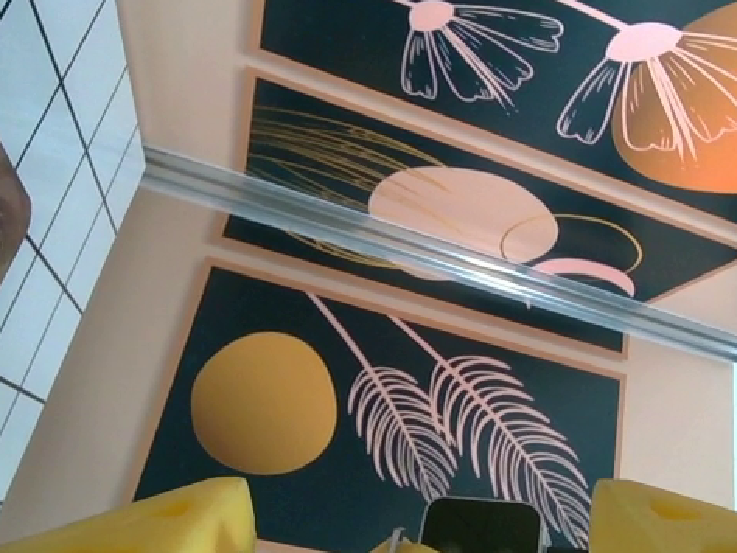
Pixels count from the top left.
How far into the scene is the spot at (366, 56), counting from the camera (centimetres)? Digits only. 56.9
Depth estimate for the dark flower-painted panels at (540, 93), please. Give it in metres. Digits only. 0.556
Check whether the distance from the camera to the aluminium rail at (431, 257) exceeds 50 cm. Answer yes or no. yes
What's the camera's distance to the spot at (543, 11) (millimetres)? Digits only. 473
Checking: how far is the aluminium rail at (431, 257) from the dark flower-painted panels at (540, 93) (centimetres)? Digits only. 35.6
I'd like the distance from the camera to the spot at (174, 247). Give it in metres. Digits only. 0.809
